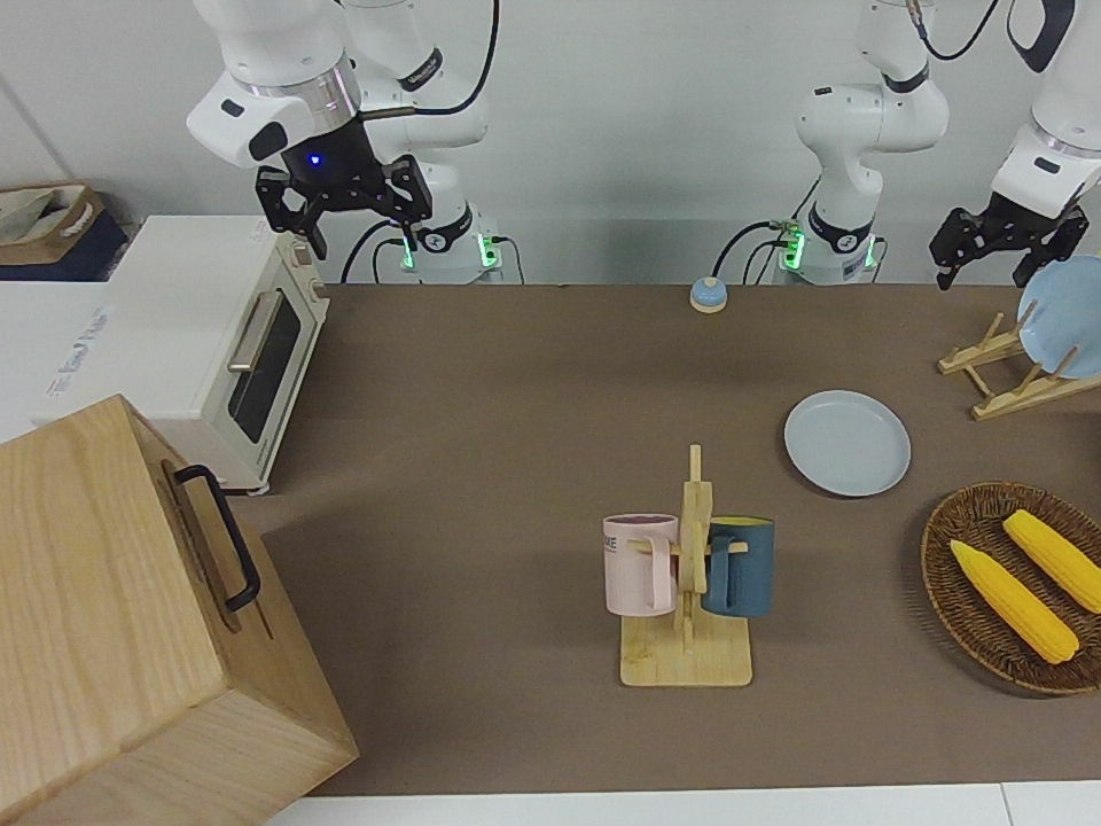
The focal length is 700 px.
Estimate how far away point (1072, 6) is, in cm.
57.4
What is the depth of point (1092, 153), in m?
0.608
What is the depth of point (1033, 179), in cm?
61.3
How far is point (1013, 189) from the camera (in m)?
0.620
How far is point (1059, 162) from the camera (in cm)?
61.5
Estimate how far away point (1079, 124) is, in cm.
59.4
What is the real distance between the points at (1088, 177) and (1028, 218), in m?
0.070
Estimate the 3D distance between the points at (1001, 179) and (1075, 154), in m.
0.061
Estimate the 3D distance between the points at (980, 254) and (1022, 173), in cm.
13.3
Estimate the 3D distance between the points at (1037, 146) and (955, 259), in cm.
15.4
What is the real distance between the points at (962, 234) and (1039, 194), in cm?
11.2
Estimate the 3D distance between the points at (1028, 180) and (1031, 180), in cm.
0.3
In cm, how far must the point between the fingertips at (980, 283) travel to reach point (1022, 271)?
4.6
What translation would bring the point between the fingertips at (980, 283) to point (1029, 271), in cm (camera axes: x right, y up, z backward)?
4.4, 1.0, 2.4
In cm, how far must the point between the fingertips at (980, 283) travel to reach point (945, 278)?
5.6
